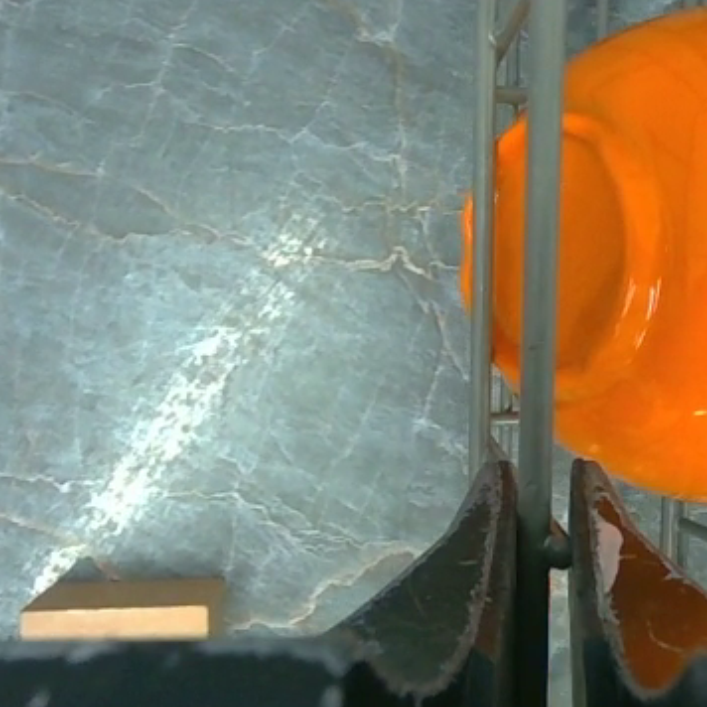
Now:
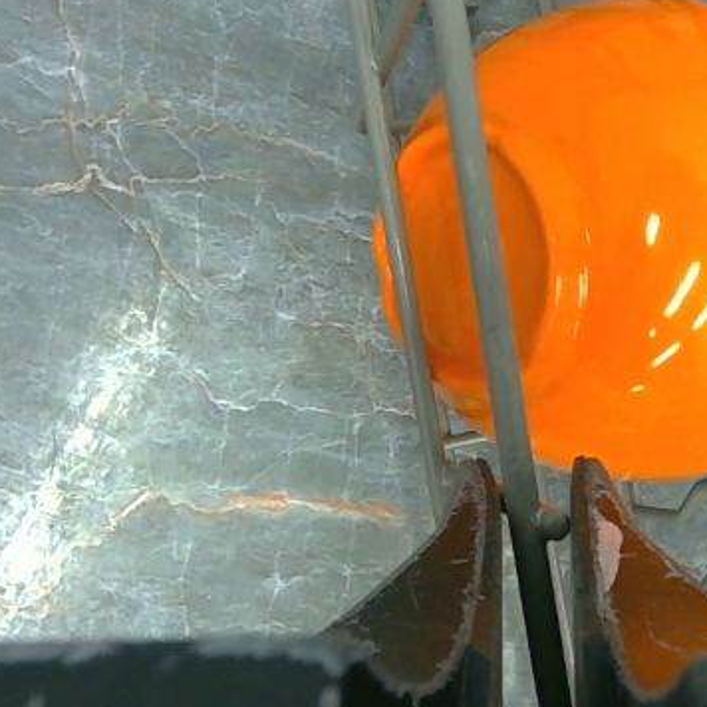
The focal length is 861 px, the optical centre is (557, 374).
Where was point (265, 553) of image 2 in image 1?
hidden
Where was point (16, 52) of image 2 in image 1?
[353, 137]
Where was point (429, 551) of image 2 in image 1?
on the gripper
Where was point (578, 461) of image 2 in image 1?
on the gripper
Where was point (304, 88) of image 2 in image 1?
hidden
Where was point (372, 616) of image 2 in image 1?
on the gripper
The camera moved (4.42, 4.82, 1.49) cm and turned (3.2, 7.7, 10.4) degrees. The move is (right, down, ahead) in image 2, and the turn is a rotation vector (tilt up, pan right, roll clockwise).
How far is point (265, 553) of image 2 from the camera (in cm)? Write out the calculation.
Match in image 1: hidden, so can't triangulate
Depth by eye ~ 26.1 cm
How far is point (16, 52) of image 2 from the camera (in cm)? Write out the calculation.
Match in image 1: (353, 137)
Lens distortion: small
Without the rotation = (353, 137) rotated by (-3.2, -7.7, -10.4) degrees = (193, 231)
Shift in y = 231 - 52 = 179 px
Pixels from centre = 231 - 374 = -143 px
Depth = (focal length * move down - pixels from centre * move ahead) / shift = (861 * 4.82 - (-143) * 1.49) / 179 = (4150.02 - (-213.07)) / 179 = 4363.09 / 179 = 24.4 cm
